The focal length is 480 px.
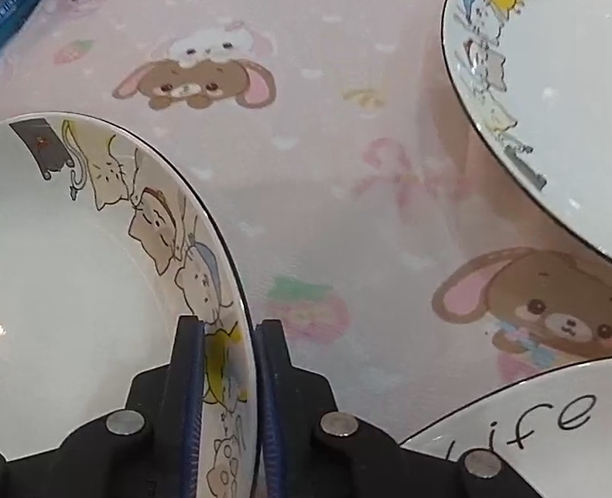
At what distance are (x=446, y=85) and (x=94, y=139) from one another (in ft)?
0.485

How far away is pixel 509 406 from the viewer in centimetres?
11.2

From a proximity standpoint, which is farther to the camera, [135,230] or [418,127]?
[418,127]

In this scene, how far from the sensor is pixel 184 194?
129 mm

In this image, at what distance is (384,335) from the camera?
0.158m

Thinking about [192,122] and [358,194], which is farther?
[192,122]

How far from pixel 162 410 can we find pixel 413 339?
0.311 feet

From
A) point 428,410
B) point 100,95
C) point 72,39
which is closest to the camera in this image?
point 428,410

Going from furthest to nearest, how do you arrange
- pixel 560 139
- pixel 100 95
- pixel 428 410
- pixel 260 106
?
pixel 100 95 → pixel 260 106 → pixel 560 139 → pixel 428 410

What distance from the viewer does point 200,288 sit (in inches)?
5.11

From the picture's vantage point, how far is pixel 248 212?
18.9cm

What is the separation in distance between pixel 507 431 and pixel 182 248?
0.107 metres

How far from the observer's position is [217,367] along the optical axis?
0.390ft

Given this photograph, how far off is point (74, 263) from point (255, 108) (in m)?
0.110

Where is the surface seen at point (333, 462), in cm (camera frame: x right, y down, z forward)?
(0.6, 3.7, 7.6)

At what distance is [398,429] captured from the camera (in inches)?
5.63

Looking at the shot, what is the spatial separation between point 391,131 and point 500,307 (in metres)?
0.085

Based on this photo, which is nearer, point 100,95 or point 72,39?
point 100,95

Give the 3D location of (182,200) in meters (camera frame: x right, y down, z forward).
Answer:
(-0.035, -0.013, 0.130)

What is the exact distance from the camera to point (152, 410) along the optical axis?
84 millimetres

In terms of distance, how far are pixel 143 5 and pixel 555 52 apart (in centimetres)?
25.8

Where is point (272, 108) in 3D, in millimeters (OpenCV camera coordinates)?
(-14, -64, 212)

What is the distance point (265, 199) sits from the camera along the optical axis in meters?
0.191
